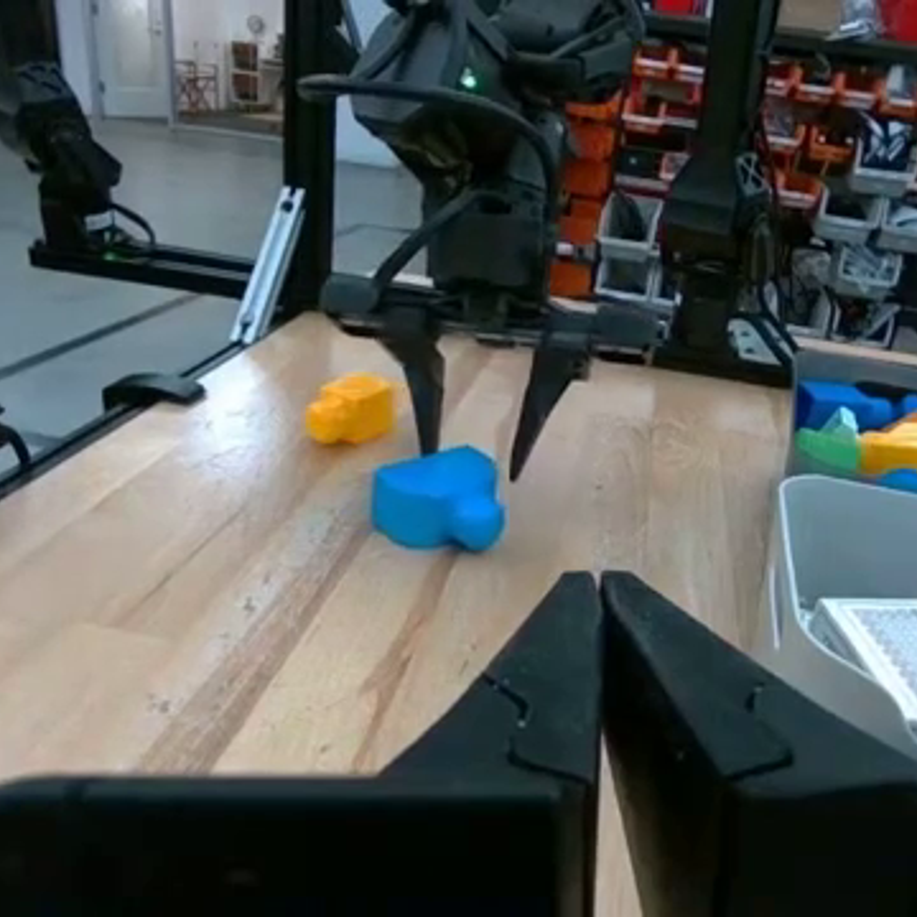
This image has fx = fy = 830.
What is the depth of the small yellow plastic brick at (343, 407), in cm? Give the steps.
Physical size ≈ 5.4 cm
Endpoints: (309, 407), (393, 407)
Size in the image = 393 - 309 = 84 px
Distance from the camera = focal length × physical size / size in the image = 830 × 5.4 / 84 = 53.4 cm
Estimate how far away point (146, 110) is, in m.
4.833
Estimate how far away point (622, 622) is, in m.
0.087
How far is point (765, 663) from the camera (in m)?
0.315
